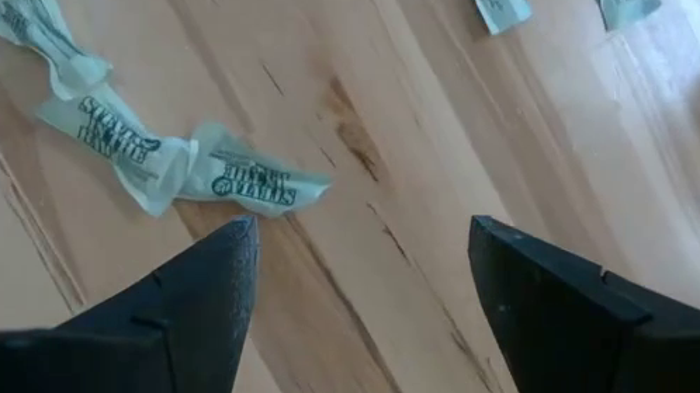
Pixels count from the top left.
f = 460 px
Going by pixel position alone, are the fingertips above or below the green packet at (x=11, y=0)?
below
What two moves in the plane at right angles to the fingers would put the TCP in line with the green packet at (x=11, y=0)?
left by 0.124 m and up by 0.050 m
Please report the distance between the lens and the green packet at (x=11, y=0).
0.163 m
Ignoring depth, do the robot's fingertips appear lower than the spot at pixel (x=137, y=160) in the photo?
yes
